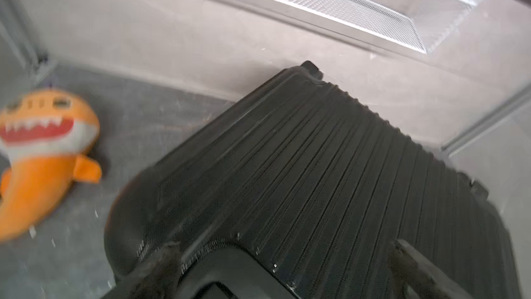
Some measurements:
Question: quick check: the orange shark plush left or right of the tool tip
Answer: left

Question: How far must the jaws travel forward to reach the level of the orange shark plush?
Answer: 0.20 m

